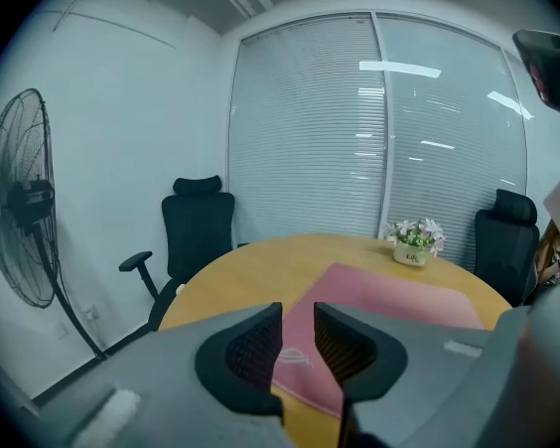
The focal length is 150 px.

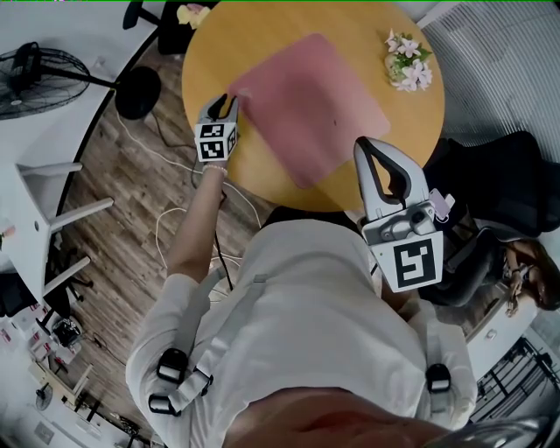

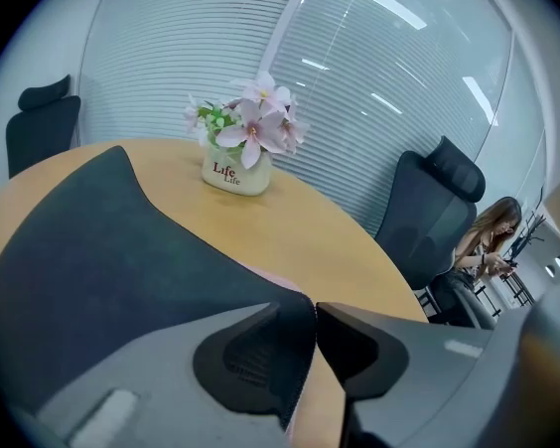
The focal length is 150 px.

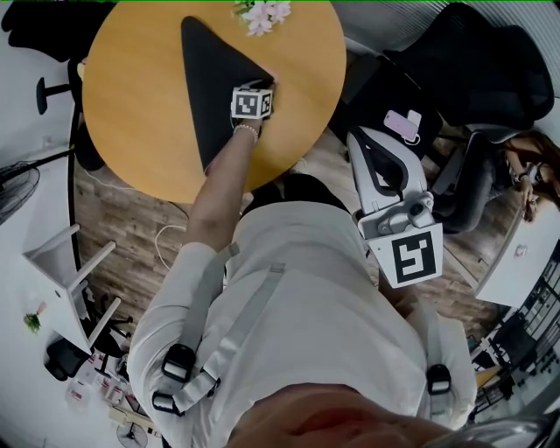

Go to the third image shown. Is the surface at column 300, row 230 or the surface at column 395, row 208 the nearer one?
the surface at column 300, row 230
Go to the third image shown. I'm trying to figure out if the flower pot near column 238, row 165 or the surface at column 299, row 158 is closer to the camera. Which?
the flower pot near column 238, row 165
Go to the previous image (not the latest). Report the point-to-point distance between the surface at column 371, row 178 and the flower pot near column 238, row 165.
roughly 22 in
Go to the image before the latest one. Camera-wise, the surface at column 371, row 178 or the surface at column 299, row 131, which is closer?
the surface at column 299, row 131
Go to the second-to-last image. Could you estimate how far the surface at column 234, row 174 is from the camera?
roughly 9 in
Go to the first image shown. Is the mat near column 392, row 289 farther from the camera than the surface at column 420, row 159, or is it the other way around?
the surface at column 420, row 159
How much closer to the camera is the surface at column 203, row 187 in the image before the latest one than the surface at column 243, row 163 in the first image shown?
32 in
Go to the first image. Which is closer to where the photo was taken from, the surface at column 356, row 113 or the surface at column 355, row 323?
the surface at column 355, row 323
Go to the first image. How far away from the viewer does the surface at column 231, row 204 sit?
roughly 43 in
